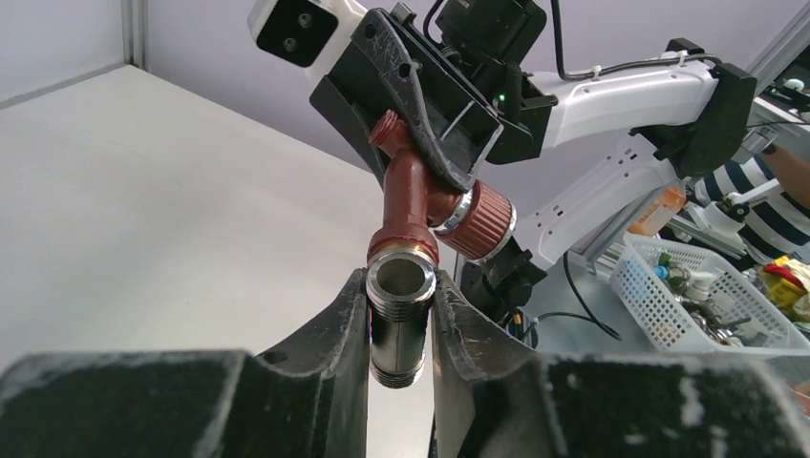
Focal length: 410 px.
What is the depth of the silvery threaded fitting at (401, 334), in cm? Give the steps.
Real size ≈ 5.0 cm
Edges: (401, 244), (401, 386)
Size in the image = 386 − 244 = 142 px
Distance from the camera = focal length × real size / size in the image = 410 × 5.0 / 142 = 14.4 cm
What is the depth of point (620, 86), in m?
0.372
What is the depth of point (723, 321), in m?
0.846
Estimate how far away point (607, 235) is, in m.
0.849
